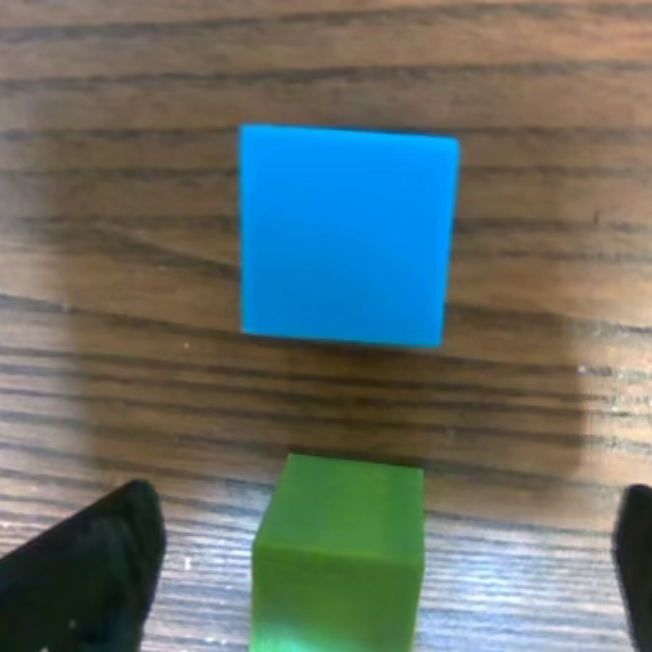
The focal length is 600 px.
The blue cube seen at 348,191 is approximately 2.7 centimetres in width.
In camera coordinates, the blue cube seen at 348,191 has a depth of 7.5 centimetres.
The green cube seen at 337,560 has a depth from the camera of 8.8 centimetres.
